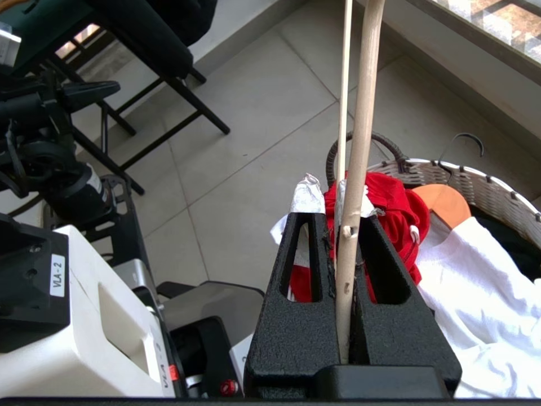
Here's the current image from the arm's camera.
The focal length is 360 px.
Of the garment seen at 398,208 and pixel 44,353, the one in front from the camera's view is pixel 44,353.
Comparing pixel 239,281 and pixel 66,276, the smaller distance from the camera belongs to pixel 66,276.
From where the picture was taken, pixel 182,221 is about 1245 mm away.
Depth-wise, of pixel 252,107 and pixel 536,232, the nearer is pixel 536,232.
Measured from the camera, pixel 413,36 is 957 mm away.
